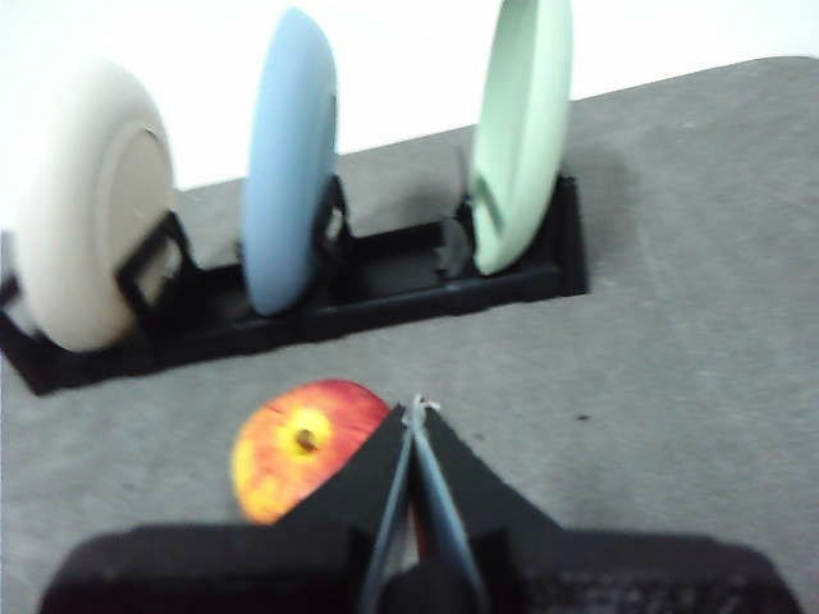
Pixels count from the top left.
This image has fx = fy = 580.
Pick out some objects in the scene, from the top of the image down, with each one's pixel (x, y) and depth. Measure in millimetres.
green plate: [518, 151]; 309 mm
blue plate: [293, 157]; 310 mm
red yellow apple: [296, 441]; 232 mm

